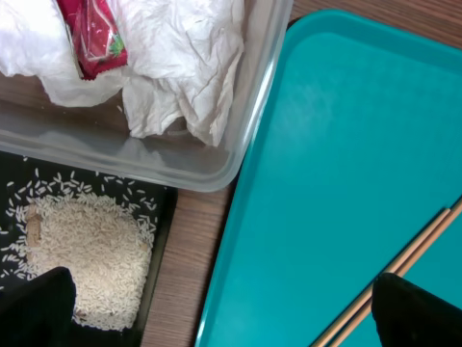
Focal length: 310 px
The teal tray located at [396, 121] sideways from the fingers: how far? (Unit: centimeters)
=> right: 15.8
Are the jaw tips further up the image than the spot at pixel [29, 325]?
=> yes
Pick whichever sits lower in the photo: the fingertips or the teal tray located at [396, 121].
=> the fingertips
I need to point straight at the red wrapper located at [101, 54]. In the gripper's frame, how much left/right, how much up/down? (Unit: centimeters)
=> left: 8.7; up: 5.1
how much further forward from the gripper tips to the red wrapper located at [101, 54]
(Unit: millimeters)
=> 163
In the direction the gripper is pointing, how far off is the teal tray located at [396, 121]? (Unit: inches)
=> 8.2
